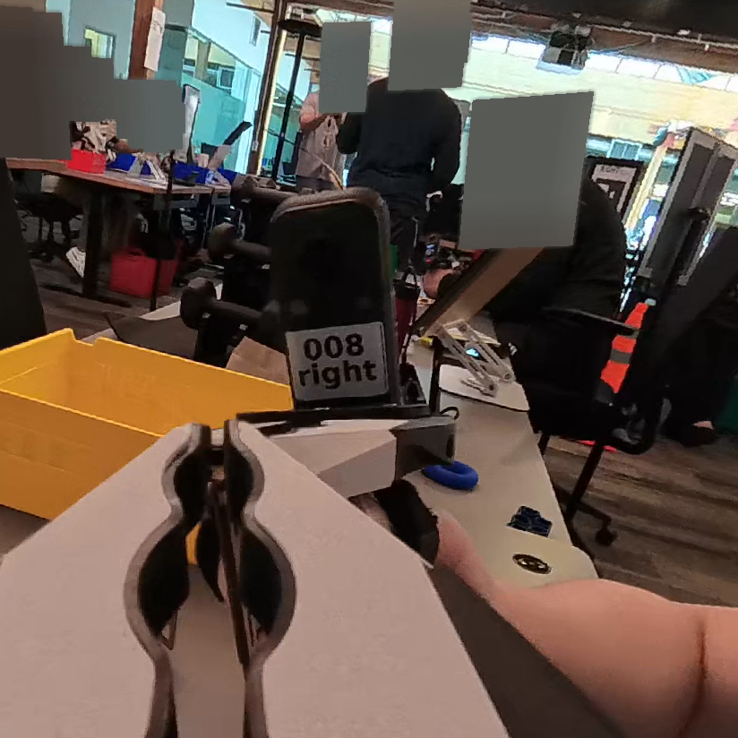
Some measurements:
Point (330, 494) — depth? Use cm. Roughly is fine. Around 11cm.
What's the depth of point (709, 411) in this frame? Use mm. Around 4337mm.
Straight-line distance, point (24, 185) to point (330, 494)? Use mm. Around 4885mm.
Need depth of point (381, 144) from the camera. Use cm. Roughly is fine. Around 377cm.
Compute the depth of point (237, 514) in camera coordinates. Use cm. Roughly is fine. Around 13cm.
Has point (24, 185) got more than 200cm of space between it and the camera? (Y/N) Y.
